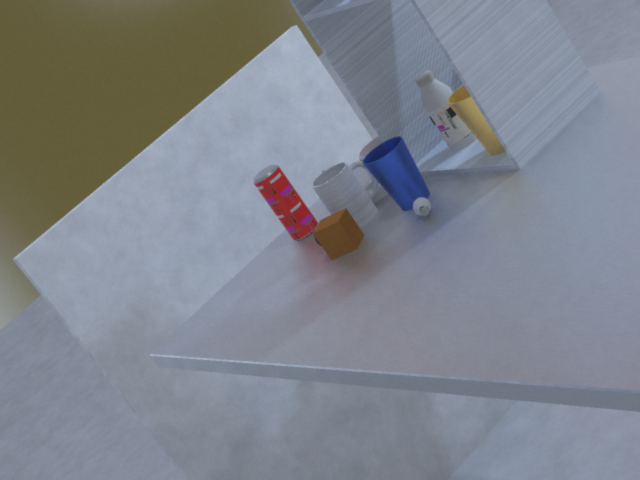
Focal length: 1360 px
Distance from the cup located at (396,172) to the can located at (285,202)?
Answer: Approx. 27 cm
I want to know how far the block located at (338,234) is from the camera.
Answer: Approx. 216 cm
Give me the range from the camera to the can located at (285,202).
Answer: Approx. 234 cm
Estimate the distance between the camera and the mug located at (346,192).
Answer: Approx. 222 cm
Check whether the distance from the camera to the cup located at (396,172) is below 500 cm.
Answer: Yes
Which is nearer to us in this shot, the spot at (10,466) or the spot at (456,99)?
Answer: The spot at (456,99)
The spot at (410,62) from the block located at (338,234), distance?
Answer: Approx. 35 cm
distance from camera to the spot at (475,165)?
Answer: Approx. 214 cm
